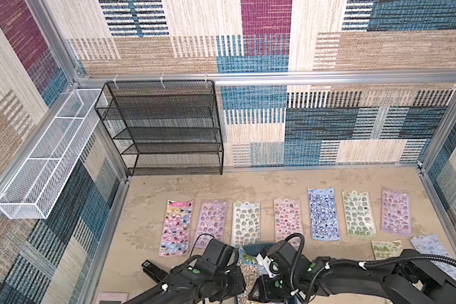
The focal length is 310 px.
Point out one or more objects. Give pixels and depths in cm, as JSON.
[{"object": "black wire shelf rack", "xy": [154, 127], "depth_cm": 112.1}, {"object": "white wire mesh basket", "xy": [37, 185], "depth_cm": 72.8}]
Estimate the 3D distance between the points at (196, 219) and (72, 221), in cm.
36.8
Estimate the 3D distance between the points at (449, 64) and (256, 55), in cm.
58.4
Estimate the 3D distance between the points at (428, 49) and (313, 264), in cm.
71.9
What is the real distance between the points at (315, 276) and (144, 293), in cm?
33.3
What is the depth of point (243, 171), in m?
1.245
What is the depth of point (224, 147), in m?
1.171
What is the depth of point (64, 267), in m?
0.894
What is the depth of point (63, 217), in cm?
89.8
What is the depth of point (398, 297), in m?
0.486
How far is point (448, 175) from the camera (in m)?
1.125
